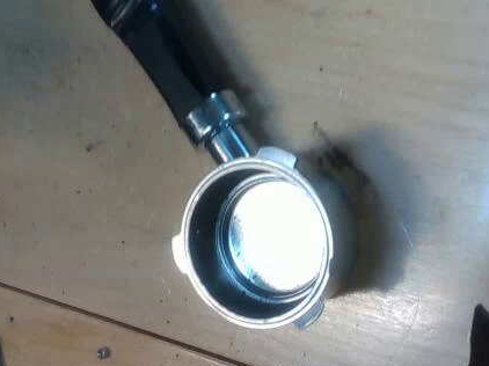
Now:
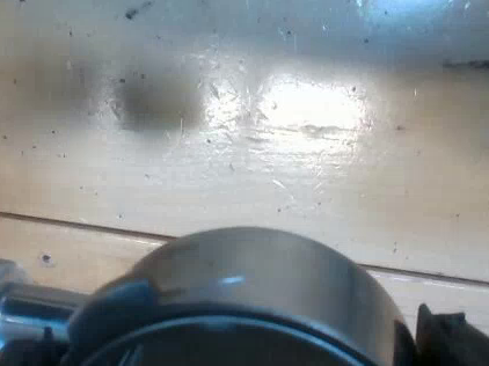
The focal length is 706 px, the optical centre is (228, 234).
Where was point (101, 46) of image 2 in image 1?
[69, 167]
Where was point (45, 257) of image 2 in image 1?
[12, 319]
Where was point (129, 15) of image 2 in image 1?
[87, 148]
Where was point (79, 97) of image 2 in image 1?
[51, 201]
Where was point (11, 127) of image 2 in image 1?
[8, 217]
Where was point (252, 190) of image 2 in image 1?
[145, 282]
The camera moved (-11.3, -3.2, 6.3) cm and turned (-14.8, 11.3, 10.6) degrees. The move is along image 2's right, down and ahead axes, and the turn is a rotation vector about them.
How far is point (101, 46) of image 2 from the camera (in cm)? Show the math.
Same point in image 1: (69, 167)
Lens distortion: small
With the camera's turn undone = (69, 167) rotated by (14.8, -11.3, -10.6) degrees = (-130, 12)
Shift in x = -130 − 101 = -231 px
Pixels from centre = -130 − 228 = -358 px
Depth = (focal length × move right − pixels from centre × move ahead) ÷ shift = (706 × (-11.3) − (-358) × 6.3) ÷ (-231) = (-7977.8 − (-2255.4)) ÷ (-231) = -5722.4 ÷ (-231) = 24.8 cm
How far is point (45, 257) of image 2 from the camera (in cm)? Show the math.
Same point in image 1: (12, 319)
Lens distortion: small
With the camera's turn undone = (12, 319) rotated by (14.8, -11.3, -10.6) degrees = (-146, 191)
Shift in x = -146 − 45 = -191 px
Pixels from centre = -146 − 228 = -374 px
Depth = (focal length × move right − pixels from centre × move ahead) ÷ shift = (706 × (-11.3) − (-374) × 6.3) ÷ (-191) = (-7977.8 − (-2356.2)) ÷ (-191) = -5621.6 ÷ (-191) = 29.4 cm
